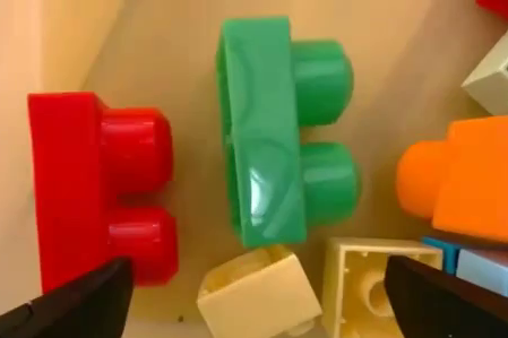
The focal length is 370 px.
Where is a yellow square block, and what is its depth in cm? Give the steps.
Position in the image: (259, 304)
Edges: (208, 325), (305, 278)
Span in the image = sqrt((305 - 208)**2 + (325 - 278)**2) = 108 px
Physical span ~ 3.2 cm
Distance from the camera = focal length * physical span / span in the image = 370 * 3.2 / 108 = 11.0 cm
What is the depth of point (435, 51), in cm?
13.4
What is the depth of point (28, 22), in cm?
13.7
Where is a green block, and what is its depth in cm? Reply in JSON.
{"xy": [284, 78], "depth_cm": 10.4}
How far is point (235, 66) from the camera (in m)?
0.103
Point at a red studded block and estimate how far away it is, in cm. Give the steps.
Position in the image: (101, 146)
Edges: (35, 193), (161, 185)
Span in the image = sqrt((161 - 35)**2 + (193 - 185)**2) = 126 px
Physical span ~ 3.7 cm
Distance from the camera = focal length * physical span / span in the image = 370 * 3.7 / 126 = 10.9 cm
